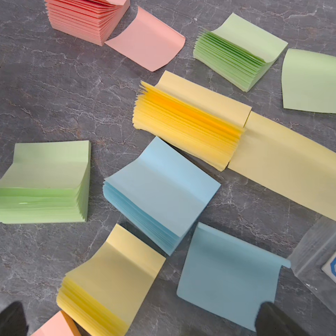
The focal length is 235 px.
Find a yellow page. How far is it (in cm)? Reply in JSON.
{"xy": [287, 160], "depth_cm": 23.5}
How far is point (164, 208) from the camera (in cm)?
20.3
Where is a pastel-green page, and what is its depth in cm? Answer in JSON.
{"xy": [318, 81], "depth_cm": 26.8}
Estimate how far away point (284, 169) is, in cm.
23.3
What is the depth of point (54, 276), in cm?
21.4
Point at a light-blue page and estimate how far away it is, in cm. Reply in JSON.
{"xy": [226, 286], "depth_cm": 19.8}
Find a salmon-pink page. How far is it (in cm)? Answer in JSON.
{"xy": [145, 38], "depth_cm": 30.5}
